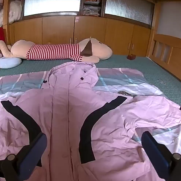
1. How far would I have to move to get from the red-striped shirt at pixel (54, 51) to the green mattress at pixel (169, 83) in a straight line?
~116.6 centimeters
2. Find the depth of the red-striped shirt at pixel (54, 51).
~104.7 centimeters
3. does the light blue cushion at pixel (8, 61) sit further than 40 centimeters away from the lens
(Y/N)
Y
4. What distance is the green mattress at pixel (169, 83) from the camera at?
~88.0 centimeters
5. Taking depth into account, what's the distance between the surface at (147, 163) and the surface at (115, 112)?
~24.3 centimeters
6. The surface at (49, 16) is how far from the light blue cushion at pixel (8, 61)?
~71.9 centimeters
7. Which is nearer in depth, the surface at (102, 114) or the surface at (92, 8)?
the surface at (102, 114)
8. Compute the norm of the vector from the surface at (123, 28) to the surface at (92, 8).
~54.4 centimeters
